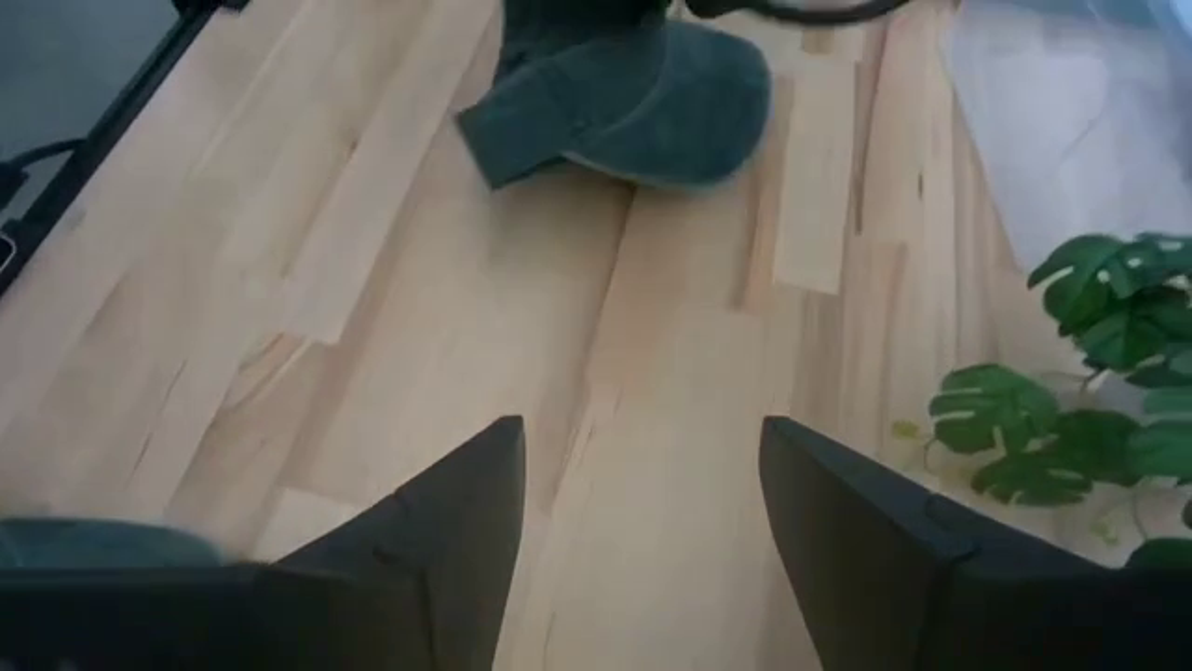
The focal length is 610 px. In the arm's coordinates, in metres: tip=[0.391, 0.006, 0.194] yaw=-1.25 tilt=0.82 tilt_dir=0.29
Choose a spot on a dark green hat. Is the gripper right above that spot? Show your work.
Dark green hat: at (630, 92)
Where the gripper would land: (599, 565)
Offset right in the image: about 0.017 m
Offset up in the image: about 0.262 m
Image right, in the arm's axes = (cos(yaw), sin(yaw)) = (cos(-1.25), sin(-1.25)) = (0.315, -0.949)
Image up, in the arm's axes = (-sin(yaw), cos(yaw)) = (0.949, 0.315)
Move = offset right * image right + offset up * image up = 0.017 * (0.315, -0.949) + 0.262 * (0.949, 0.315) = (0.254, 0.066) m
Goal = tip + move = (0.391, 0.006) + (0.254, 0.066) = (0.645, 0.072) m
Distance to move = sqrt(0.254^2 + 0.066^2) = 0.262 m
Lined up (within 0.02 m)? 0.262 >= 0.02, so no
